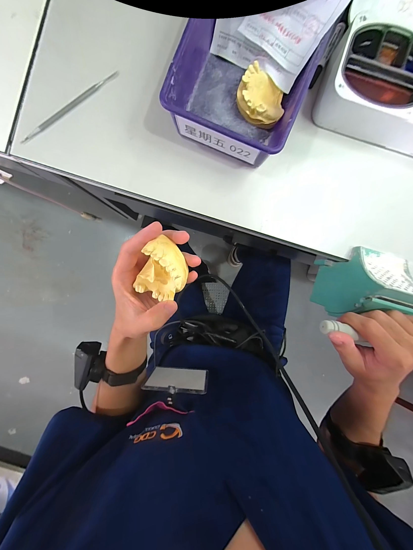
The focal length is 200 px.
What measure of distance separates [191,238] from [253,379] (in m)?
0.975

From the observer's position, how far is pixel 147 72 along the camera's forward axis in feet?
0.937

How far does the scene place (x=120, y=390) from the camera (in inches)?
13.64

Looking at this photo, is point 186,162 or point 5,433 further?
point 5,433

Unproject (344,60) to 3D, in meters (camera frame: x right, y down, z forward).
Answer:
(0.169, -0.263, 0.243)

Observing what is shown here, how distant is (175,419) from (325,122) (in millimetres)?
460

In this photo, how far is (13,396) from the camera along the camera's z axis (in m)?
1.149

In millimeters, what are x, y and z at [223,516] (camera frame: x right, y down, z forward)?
(15, 201, 165)

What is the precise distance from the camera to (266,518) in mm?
166

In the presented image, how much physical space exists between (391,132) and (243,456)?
0.449 meters

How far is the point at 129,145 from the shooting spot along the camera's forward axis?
0.956 feet

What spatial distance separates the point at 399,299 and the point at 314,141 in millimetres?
249

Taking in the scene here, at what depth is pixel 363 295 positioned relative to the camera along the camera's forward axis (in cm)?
25.7

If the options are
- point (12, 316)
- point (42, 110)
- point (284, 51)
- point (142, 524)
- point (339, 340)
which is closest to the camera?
point (142, 524)

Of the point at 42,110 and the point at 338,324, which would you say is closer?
the point at 338,324

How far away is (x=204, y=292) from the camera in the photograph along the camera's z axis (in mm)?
707

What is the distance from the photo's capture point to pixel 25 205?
106.6 cm

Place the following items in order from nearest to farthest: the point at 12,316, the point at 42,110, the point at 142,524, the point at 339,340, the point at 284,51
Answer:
the point at 142,524, the point at 339,340, the point at 284,51, the point at 42,110, the point at 12,316

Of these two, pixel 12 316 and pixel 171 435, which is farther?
pixel 12 316

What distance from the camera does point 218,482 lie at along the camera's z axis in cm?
18.7

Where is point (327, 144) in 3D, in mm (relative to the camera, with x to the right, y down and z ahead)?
(183, -198, 300)

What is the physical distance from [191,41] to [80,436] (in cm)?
51.5

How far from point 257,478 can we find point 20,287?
4.806 ft
